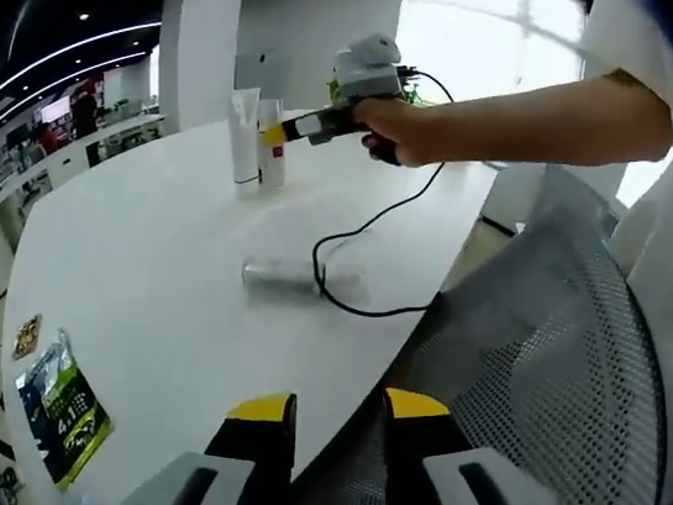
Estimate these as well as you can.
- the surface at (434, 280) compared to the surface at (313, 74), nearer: surface at (434, 280)
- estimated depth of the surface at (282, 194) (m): 0.445
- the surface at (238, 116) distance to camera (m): 0.337
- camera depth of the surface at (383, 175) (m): 0.579
